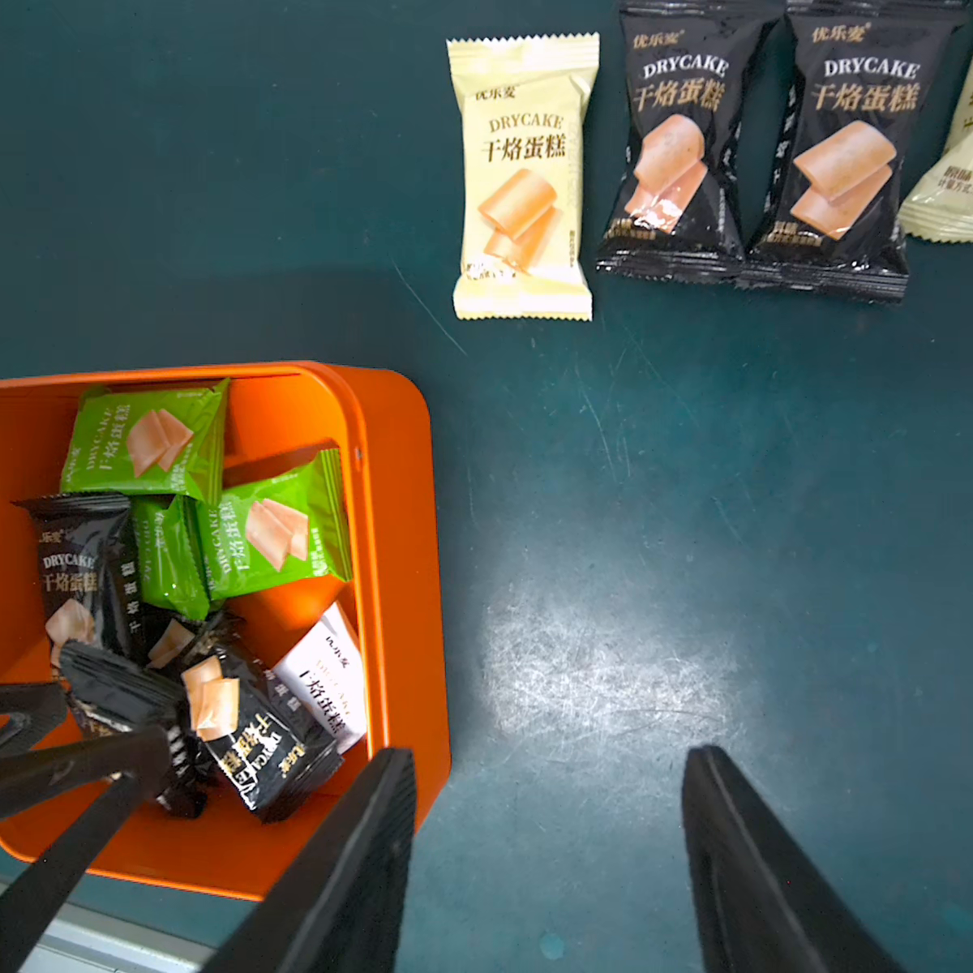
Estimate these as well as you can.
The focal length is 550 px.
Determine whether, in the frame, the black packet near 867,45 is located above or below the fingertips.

In the frame, the black packet near 867,45 is above the fingertips.

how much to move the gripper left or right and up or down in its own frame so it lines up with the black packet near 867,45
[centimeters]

Shift 10.9 centimeters right and 12.7 centimeters up.

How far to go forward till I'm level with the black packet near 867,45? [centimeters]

Close to 15.2 centimeters.

